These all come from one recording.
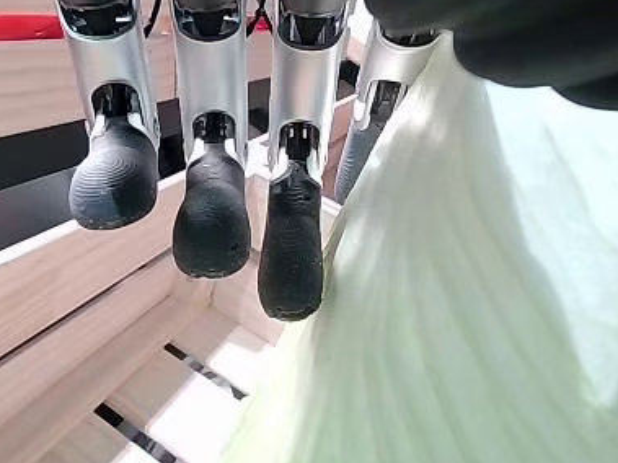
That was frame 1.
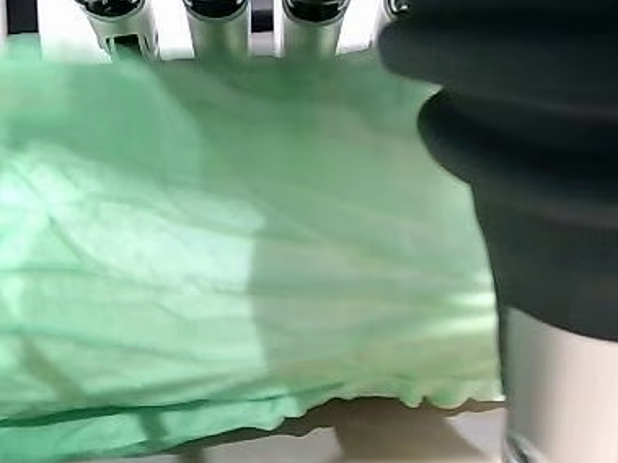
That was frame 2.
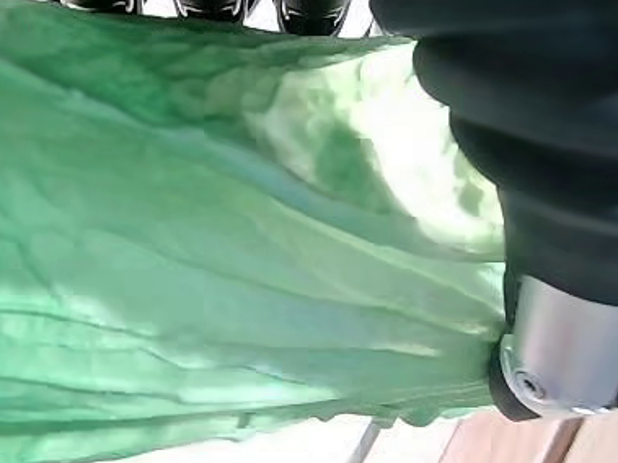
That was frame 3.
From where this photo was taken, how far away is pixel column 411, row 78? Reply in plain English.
From where the picture was taken, pixel column 411, row 78 is about 12.1 cm away.
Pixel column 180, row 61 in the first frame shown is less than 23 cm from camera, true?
Yes.
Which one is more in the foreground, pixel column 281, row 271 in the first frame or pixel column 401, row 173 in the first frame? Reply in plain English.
Pixel column 281, row 271 in the first frame and pixel column 401, row 173 in the first frame differ in depth, and the closer of them is pixel column 281, row 271 in the first frame.
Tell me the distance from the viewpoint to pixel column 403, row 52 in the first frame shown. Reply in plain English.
Pixel column 403, row 52 in the first frame shown appears at a camera distance of 13.1 cm.
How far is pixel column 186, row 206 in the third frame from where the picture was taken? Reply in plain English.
In camera coordinates, pixel column 186, row 206 in the third frame has a depth of 11.5 cm.
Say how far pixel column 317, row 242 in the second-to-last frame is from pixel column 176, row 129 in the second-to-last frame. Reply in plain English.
Pixel column 317, row 242 in the second-to-last frame and pixel column 176, row 129 in the second-to-last frame are 4.0 cm apart.
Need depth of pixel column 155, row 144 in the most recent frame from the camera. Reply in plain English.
The depth at pixel column 155, row 144 in the most recent frame is 11.5 cm.
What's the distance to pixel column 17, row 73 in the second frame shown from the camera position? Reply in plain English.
The distance between the lens and pixel column 17, row 73 in the second frame shown is 11.5 cm.
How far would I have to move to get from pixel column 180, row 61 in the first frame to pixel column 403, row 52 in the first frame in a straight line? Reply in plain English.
Pixel column 180, row 61 in the first frame and pixel column 403, row 52 in the first frame sit about 5.6 cm from each other.
